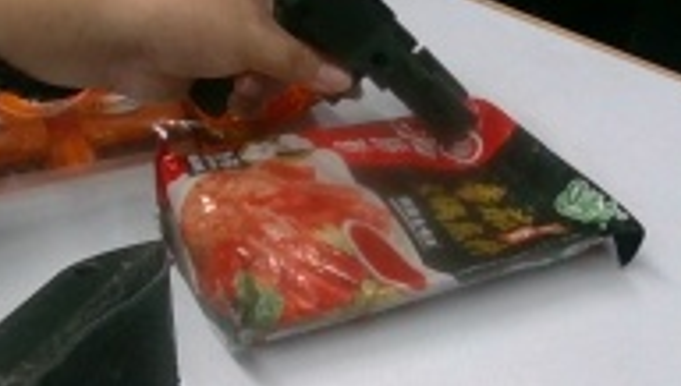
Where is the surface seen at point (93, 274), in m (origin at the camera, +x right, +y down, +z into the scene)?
(-0.026, 0.009, 0.085)

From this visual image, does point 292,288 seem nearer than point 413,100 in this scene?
Yes

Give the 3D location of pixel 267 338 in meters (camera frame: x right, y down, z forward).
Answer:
(-0.028, 0.058, 0.308)

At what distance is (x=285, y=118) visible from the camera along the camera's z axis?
0.455 meters

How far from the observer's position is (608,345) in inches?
12.45

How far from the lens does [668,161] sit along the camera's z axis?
1.461 ft

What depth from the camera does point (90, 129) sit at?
0.468 m

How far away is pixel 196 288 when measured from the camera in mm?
341

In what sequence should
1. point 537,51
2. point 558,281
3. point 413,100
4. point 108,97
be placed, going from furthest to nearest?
point 537,51 → point 108,97 → point 413,100 → point 558,281

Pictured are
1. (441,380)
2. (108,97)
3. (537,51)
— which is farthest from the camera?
(537,51)

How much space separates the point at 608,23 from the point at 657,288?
4.441 feet

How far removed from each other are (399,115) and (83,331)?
1.386ft

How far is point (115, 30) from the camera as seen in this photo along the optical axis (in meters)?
0.379

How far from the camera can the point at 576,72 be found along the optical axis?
0.554 m

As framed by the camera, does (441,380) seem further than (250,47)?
No

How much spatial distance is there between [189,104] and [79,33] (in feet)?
0.281

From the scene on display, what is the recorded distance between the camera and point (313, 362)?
318 millimetres

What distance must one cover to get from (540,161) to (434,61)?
82 millimetres

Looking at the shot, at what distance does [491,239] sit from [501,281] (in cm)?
2.3

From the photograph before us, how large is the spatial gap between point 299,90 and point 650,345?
245 millimetres

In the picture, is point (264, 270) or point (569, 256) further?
point (569, 256)

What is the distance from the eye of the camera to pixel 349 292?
1.023ft

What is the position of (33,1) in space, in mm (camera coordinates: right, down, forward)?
(-137, -85, 366)
